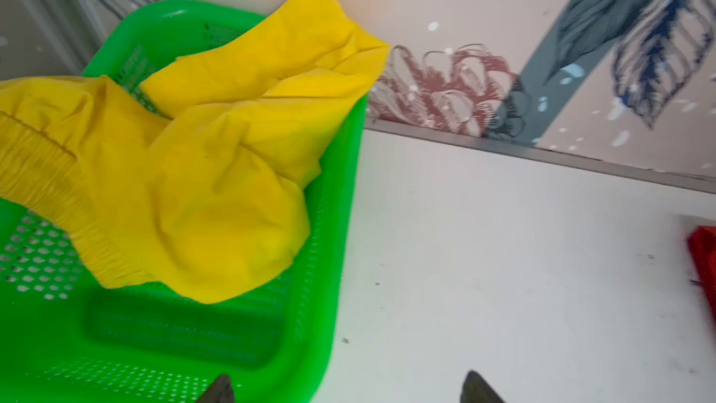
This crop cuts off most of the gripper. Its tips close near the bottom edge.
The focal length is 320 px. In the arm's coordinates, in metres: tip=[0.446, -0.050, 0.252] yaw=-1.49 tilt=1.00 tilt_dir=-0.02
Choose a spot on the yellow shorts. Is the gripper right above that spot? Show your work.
Yellow shorts: pixel (195, 181)
Going straight down, the gripper lands at: (310, 398)
Error right in the image: about -0.101 m
Error up in the image: about 0.148 m
Image right, in the arm's axes = (cos(yaw), sin(yaw)) = (cos(-1.49), sin(-1.49)) = (0.081, -0.997)
Image up, in the arm's axes = (-sin(yaw), cos(yaw)) = (0.997, 0.081)
Move = error right * image right + error up * image up = -0.101 * (0.081, -0.997) + 0.148 * (0.997, 0.081) = (0.139, 0.113) m
New position = tip + move = (0.446, -0.050) + (0.139, 0.113) = (0.585, 0.063) m
Length of the move = sqrt(0.139^2 + 0.113^2) = 0.179 m
Lined up (within 0.02 m)? 0.179 >= 0.02, so no
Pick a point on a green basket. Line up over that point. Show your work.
Green basket: pixel (11, 350)
Going straight down, the gripper lands at: (310, 398)
Error right in the image: about -0.211 m
Error up in the image: about 0.030 m
Image right, in the arm's axes = (cos(yaw), sin(yaw)) = (cos(-1.49), sin(-1.49)) = (0.081, -0.997)
Image up, in the arm's axes = (-sin(yaw), cos(yaw)) = (0.997, 0.081)
Move = error right * image right + error up * image up = -0.211 * (0.081, -0.997) + 0.030 * (0.997, 0.081) = (0.013, 0.213) m
New position = tip + move = (0.446, -0.050) + (0.013, 0.213) = (0.459, 0.163) m
Length of the move = sqrt(0.013^2 + 0.213^2) = 0.213 m
Lined up to begin with (within 0.02 m)? 0.213 >= 0.02, so no
